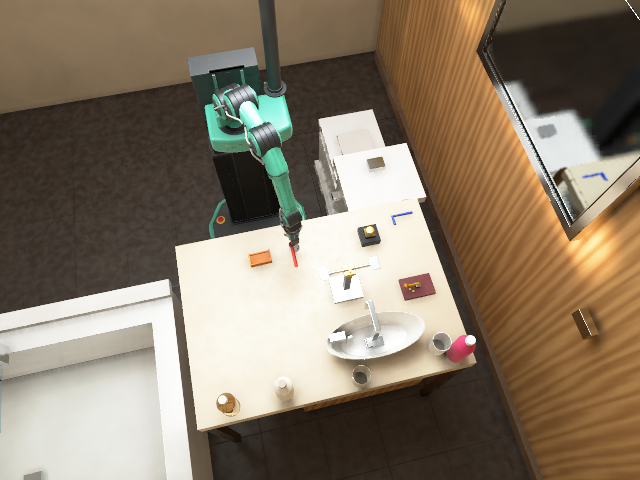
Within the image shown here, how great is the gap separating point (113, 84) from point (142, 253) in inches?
50.13

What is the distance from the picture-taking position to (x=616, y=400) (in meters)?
1.75

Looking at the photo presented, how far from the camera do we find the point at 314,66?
365.0 centimetres

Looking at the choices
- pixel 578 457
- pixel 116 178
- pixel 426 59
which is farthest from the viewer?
pixel 116 178

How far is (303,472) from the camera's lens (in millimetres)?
2507

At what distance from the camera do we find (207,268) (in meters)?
2.06

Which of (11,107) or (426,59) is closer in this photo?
(426,59)

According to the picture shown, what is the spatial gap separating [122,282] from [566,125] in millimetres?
2422

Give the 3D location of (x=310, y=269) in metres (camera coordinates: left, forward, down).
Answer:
(0.039, 2.058, 0.121)

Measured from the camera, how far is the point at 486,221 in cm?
246.9

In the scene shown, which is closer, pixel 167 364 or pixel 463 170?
pixel 167 364

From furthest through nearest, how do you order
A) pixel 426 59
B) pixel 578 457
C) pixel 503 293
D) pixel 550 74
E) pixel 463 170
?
1. pixel 426 59
2. pixel 463 170
3. pixel 503 293
4. pixel 578 457
5. pixel 550 74

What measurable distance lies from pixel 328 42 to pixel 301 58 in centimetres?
22.5

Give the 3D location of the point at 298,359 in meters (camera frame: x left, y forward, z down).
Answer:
(0.081, 1.901, 0.453)

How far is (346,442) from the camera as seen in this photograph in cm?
256.8

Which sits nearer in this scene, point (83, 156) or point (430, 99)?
point (430, 99)

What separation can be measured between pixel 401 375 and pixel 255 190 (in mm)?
1201

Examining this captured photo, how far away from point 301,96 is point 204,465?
95.33 inches

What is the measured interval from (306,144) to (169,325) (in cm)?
161.1

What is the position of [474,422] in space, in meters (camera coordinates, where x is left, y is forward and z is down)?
(-0.805, 2.616, 0.951)

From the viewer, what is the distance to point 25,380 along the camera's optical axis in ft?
8.23

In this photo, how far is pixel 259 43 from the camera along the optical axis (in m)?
3.41

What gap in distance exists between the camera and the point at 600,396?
183.5 centimetres
